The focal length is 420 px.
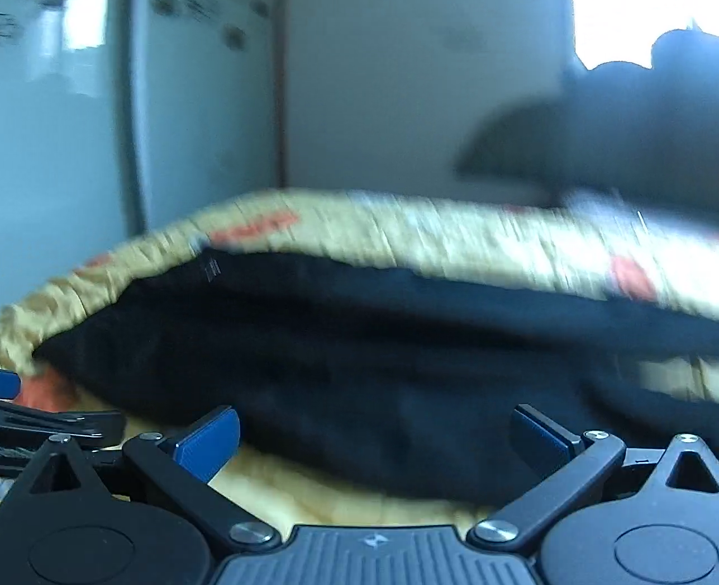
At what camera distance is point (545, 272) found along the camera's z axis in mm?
551

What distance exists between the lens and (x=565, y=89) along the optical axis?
4.170ft

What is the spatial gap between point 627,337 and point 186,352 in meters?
0.446

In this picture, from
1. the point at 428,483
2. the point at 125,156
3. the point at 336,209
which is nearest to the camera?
the point at 428,483

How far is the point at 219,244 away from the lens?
0.636 metres

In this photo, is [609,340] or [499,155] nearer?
[609,340]

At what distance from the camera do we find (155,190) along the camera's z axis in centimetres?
110.5

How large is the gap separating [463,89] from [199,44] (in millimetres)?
960

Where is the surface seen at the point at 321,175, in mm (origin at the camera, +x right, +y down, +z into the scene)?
(-164, -498, 1742)

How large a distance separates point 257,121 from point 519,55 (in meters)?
1.041

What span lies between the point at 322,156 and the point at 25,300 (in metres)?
1.434

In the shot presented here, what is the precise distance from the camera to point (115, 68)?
2.907 ft

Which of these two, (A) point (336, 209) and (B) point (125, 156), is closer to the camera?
(A) point (336, 209)

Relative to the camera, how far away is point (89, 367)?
1.037ft

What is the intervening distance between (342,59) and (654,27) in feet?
4.236

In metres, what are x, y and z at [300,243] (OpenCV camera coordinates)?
(-0.093, -0.077, 0.651)

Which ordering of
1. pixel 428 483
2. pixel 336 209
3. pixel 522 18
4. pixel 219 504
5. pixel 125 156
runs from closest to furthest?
1. pixel 219 504
2. pixel 428 483
3. pixel 336 209
4. pixel 125 156
5. pixel 522 18

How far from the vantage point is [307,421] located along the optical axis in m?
0.281

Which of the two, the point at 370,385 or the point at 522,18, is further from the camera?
the point at 522,18

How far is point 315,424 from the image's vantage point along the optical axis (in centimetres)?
28.0

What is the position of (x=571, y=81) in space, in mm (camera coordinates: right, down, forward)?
(760, -782, 1246)

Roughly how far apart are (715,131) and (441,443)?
1.668 m

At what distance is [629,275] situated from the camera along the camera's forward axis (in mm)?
551
